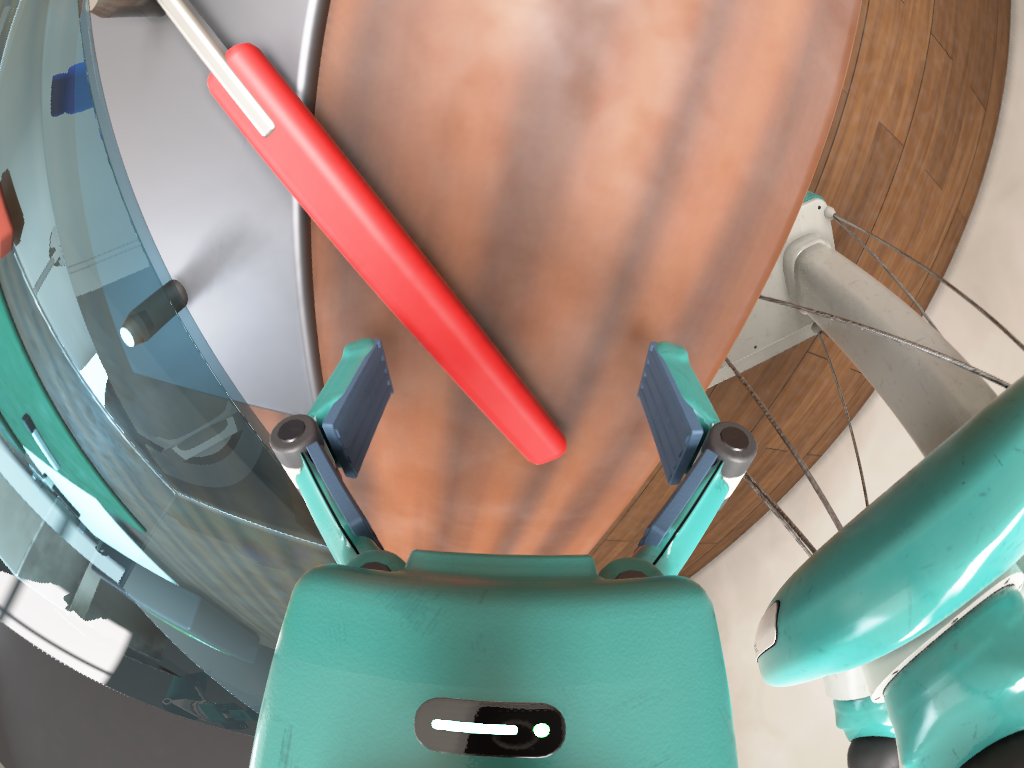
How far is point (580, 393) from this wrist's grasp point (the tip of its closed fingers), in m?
0.05

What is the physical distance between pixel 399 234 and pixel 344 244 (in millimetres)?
19

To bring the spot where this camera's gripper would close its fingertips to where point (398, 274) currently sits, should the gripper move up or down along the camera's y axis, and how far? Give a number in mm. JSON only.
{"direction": "up", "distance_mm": 30}

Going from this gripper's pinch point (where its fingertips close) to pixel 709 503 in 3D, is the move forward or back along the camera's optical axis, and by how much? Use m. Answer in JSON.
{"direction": "back", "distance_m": 0.053}

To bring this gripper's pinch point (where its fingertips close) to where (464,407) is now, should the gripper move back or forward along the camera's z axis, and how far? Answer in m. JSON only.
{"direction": "forward", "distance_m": 0.048}

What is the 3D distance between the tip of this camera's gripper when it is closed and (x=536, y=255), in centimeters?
4.2

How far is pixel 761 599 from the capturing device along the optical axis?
145.1cm

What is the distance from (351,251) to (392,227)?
0.02 metres

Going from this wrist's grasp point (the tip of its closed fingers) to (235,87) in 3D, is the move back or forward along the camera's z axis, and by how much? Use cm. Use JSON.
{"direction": "back", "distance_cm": 6.4}

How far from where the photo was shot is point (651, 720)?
0.03 meters

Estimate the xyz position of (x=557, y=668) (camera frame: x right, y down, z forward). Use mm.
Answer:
(6, 38, 42)

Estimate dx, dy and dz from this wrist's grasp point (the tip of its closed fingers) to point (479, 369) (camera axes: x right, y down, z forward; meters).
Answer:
(-0.013, 0.000, 0.010)

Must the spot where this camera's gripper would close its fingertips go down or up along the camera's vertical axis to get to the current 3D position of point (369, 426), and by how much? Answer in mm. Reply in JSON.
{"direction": "down", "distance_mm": 20}

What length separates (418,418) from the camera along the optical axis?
0.19 meters

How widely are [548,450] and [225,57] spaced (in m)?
0.20

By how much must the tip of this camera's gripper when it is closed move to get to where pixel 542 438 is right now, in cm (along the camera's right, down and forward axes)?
(1.3, 3.0, 3.7)

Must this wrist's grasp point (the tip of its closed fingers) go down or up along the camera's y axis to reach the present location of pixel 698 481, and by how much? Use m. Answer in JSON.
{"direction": "down", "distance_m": 0.029}

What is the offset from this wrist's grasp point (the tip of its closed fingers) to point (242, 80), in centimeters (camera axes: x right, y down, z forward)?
(-8.3, -8.7, -6.5)

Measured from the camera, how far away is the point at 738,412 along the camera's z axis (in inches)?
46.40

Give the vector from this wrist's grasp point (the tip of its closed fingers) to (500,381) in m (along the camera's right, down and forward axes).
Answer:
(-0.005, 0.005, 0.015)
